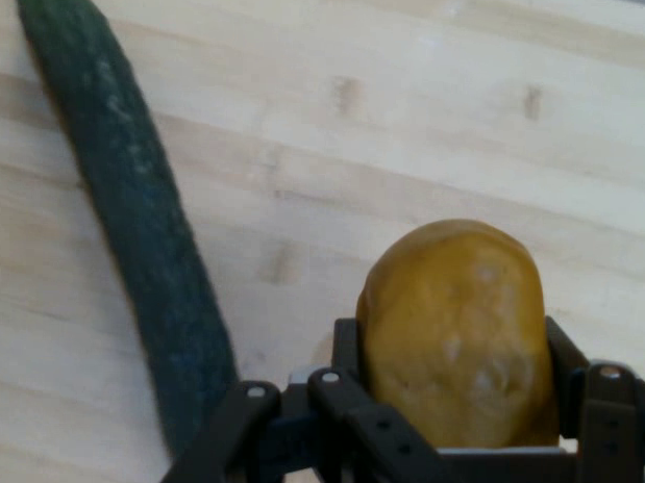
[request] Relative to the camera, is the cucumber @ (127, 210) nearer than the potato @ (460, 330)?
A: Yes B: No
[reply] B
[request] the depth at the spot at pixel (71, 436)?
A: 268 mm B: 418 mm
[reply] A
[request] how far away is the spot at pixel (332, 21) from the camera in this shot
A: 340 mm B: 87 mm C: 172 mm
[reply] A
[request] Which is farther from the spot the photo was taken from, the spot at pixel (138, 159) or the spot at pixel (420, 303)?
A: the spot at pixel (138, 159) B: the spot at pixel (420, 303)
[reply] A
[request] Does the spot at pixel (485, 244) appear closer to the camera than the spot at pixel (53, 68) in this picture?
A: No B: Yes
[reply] B
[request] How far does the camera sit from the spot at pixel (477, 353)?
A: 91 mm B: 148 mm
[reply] B
